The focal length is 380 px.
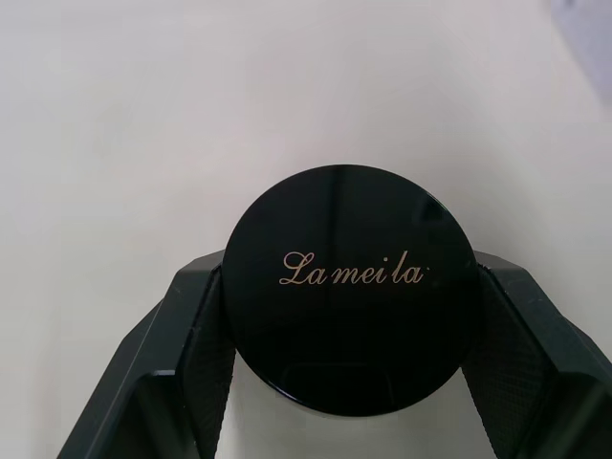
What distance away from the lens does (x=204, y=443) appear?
6.5cm

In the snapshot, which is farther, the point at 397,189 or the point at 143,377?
the point at 397,189

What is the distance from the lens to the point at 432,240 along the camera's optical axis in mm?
75

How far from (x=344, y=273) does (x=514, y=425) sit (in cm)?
3.9

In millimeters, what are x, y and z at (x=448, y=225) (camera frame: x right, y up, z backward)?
(30, 0, -76)

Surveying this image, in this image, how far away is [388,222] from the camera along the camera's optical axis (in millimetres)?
76

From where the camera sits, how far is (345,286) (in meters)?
0.07

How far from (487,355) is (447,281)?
16 millimetres

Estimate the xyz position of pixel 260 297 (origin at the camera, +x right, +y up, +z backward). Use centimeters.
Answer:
(-0.8, -1.4, -7.2)

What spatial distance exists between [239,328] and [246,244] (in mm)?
16

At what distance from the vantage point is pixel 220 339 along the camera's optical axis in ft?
0.24

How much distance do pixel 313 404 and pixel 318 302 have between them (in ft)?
0.06

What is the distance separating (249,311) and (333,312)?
0.052 feet

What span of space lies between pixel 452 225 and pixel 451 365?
27 millimetres

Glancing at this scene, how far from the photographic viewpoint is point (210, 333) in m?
0.07

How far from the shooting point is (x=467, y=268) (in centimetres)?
7.3

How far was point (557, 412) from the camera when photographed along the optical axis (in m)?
0.06

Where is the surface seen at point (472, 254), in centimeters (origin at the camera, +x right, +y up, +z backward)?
(3.4, -0.6, -7.4)

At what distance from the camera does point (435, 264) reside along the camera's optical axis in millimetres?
73
